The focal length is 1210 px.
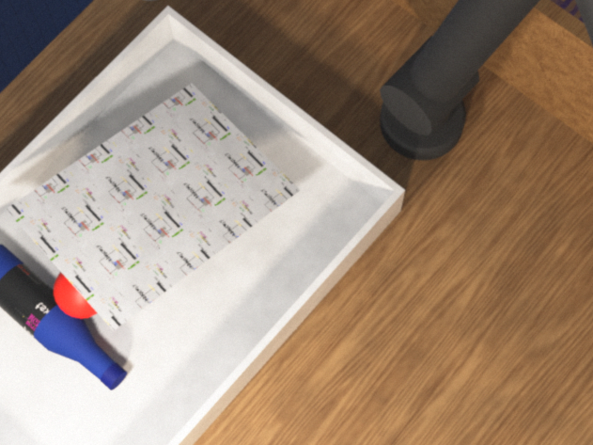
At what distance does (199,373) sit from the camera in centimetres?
149.5

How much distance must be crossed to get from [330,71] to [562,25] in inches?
13.25

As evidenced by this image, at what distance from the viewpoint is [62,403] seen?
1.483 meters

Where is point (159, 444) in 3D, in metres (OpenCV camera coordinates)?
(-0.167, 0.270, 1.466)

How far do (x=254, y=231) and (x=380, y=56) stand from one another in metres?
0.302

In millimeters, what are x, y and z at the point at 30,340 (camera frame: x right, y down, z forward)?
(-334, 148, 1510)

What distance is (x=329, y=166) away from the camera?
1585 mm

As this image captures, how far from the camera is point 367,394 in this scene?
1488 mm

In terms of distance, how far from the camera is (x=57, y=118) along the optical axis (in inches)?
60.36

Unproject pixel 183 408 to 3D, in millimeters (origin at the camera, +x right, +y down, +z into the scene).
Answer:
(-138, 228, 1480)

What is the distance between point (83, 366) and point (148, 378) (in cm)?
8.3

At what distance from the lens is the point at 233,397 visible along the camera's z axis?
4.854ft

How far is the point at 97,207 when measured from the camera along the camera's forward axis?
4.831 feet

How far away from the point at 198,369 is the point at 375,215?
289 mm

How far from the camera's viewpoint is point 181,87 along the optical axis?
1.626m

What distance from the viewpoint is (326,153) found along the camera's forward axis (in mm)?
1569

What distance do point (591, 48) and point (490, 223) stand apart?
0.264 metres
